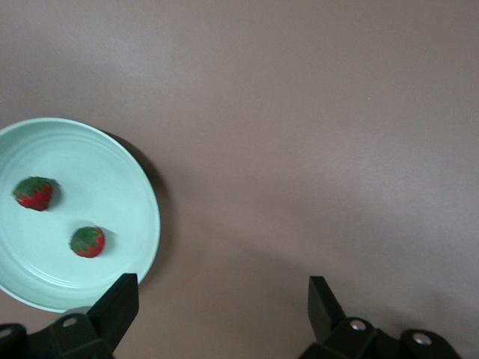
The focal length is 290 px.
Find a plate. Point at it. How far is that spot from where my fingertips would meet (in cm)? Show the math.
Where the fingertips would meet: at (223, 292), depth ~ 16.4 cm
Plate: at (145, 216), depth ~ 30.2 cm
Forward = object depth - fingertip depth = 30.2 - 16.4 = 13.8 cm
Right of the fingertips ~ -9.0 cm
Down from the fingertips ~ -2.7 cm
Distance = sqrt(forward**2 + right**2 + down**2) = sqrt(13.8**2 + (-9.0)**2 + (-2.7)**2) = 16.7 cm
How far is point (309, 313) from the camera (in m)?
0.147
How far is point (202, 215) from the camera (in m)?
0.311
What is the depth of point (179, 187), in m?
0.306
